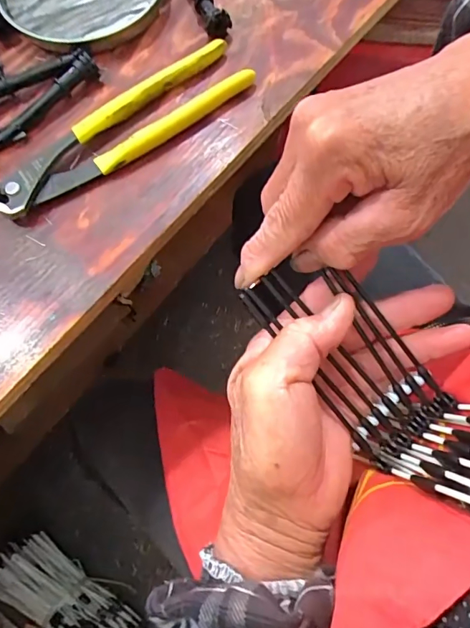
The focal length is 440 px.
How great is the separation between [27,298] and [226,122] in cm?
18.9

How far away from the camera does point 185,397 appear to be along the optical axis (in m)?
0.522

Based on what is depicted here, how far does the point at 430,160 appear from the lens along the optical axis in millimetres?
168

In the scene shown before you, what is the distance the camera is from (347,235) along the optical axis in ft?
0.636

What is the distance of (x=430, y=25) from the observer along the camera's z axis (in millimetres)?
633

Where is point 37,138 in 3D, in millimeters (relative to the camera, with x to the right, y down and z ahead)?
(-145, -129, 326)

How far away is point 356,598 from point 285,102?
0.311 metres

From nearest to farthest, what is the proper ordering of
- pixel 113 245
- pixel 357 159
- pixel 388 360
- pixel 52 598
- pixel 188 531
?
1. pixel 357 159
2. pixel 388 360
3. pixel 113 245
4. pixel 188 531
5. pixel 52 598

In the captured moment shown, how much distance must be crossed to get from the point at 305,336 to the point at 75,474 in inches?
36.17

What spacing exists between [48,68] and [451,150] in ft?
0.995

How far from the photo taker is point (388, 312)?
233 millimetres

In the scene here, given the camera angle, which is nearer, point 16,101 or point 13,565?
point 16,101

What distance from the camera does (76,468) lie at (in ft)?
3.187

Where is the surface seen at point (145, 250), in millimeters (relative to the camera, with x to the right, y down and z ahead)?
(-60, -43, 298)

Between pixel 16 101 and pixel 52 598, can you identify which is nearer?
pixel 16 101

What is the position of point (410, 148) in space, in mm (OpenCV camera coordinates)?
(69, -65, 166)

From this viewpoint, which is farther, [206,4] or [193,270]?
[193,270]

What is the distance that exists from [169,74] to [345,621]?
33.7 centimetres

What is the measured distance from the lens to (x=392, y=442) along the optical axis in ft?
0.737

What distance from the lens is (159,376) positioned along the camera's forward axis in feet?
1.832

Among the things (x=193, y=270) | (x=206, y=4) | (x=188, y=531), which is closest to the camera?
(x=206, y=4)

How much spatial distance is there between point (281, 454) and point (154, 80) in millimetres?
275

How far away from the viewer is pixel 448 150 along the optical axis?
0.168 m
